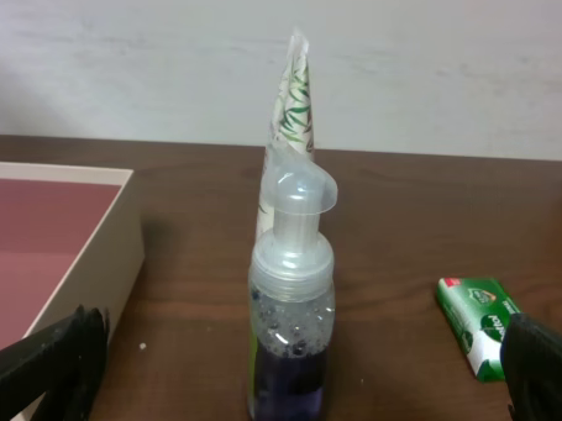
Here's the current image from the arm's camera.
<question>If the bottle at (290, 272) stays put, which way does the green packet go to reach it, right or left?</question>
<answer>Left.</answer>
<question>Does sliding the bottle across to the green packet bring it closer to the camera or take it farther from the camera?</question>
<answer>Farther.</answer>
